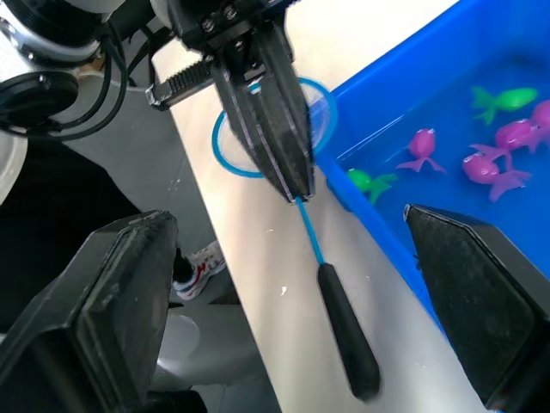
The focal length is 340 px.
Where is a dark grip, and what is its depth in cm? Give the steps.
Position in the image: (359, 363)
Endpoints: (334, 335), (360, 327)
Apparent size = √((360 − 334)² + (335 − 327)²) = 27 px
Physical size ≈ 1.8 cm
Depth = focal length × physical size / apparent size = 340 × 1.8 / 27 = 22.7 cm
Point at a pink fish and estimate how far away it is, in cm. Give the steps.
Position in the image: (423, 144)
Endpoints: (421, 166), (422, 129)
Apparent size = √((422 − 421)² + (166 − 129)²) = 37 px
Physical size ≈ 2.8 cm
Depth = focal length × physical size / apparent size = 340 × 2.8 / 37 = 25.7 cm
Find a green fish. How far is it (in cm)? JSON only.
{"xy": [512, 99], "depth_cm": 25.0}
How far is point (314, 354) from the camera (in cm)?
24.6
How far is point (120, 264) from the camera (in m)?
0.064
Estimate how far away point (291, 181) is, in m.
0.145
